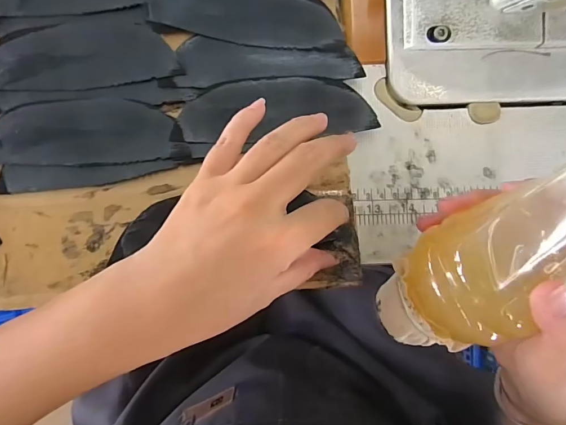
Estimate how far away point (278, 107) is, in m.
0.269
